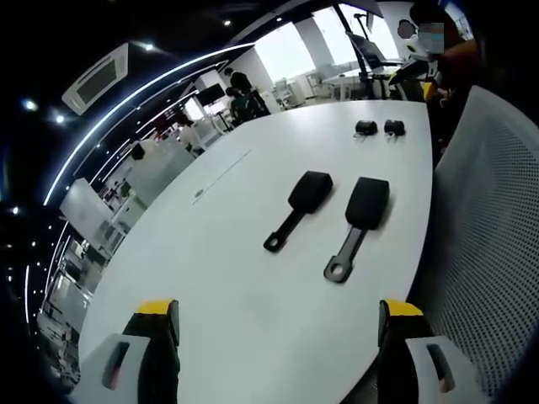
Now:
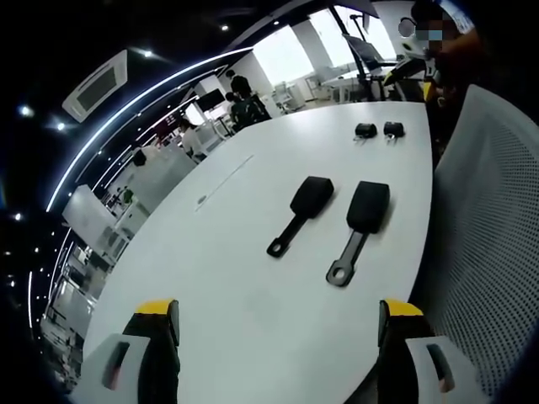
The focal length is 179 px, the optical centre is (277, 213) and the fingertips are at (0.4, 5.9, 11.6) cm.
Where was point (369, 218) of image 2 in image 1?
[368, 214]
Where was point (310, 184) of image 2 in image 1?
[308, 179]
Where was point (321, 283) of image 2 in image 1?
[318, 279]
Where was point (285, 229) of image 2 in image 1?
[282, 223]
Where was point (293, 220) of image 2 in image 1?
[291, 214]
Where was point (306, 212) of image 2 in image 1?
[304, 207]
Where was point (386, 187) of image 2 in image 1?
[386, 183]
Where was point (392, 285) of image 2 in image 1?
[390, 282]
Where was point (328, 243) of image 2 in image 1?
[326, 239]
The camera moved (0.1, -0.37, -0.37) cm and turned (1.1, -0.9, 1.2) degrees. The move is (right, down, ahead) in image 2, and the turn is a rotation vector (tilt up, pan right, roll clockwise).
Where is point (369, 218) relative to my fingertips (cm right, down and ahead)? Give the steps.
Match in image 1: (368, 214)
Lens distortion: small
Corrected for the turn = (368, 214) rotated by (-1.1, 0.9, -1.2) degrees = (372, 216)
Parallax in x = 372 - 369 = 3 px, too small to triangulate
Depth by eye ≈ 20.7 cm
Right of the camera ≈ 11.7 cm
Down from the camera ≈ 0.6 cm
From the fingertips = (right, down, depth) - fingertips = (11.7, 0.6, 20.7) - (0.4, 5.9, 11.6) = (11.3, -5.3, 9.1) cm
Would closing now pinch that exact spot? no
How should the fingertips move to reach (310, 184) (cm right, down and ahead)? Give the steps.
Match in image 1: (308, 179)
Lens distortion: small
Corrected for the turn = (308, 179) rotated by (-1.1, 0.9, -1.2) degrees = (310, 182)
Parallax in y = 182 - 184 = -2 px, too small to triangulate
Depth by eye ≈ 29.8 cm
Right of the camera = (x - centre x) · depth / focal length = (310 - 277) · 29.8 / 179 = 5.5 cm
Down from the camera = (y - centre y) · depth / focal length = (184 - 213) · 29.8 / 179 = -4.8 cm
From the fingertips = (right, down, depth) - fingertips = (5.5, -4.8, 29.8) - (0.4, 5.9, 11.6) = (5.1, -10.7, 18.2) cm
Would closing now pinch that exact spot? no
